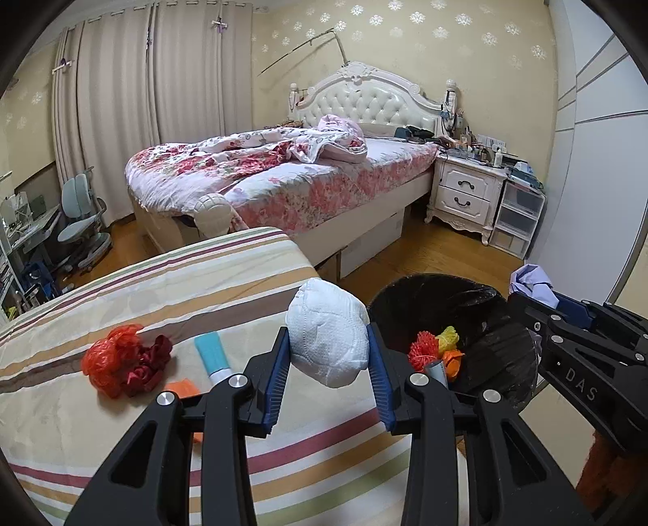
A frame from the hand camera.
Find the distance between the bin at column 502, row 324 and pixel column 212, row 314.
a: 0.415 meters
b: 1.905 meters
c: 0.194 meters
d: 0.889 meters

a

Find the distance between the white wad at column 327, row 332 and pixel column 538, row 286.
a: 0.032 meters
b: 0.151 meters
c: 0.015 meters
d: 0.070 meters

b

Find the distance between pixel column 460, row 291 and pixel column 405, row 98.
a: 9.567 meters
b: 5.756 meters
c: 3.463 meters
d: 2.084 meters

d

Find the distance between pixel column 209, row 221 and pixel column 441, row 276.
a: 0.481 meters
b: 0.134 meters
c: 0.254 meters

a

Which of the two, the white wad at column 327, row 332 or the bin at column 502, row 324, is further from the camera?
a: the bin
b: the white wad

a

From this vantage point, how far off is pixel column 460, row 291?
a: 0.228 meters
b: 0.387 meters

b

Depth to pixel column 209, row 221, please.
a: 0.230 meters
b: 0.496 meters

b

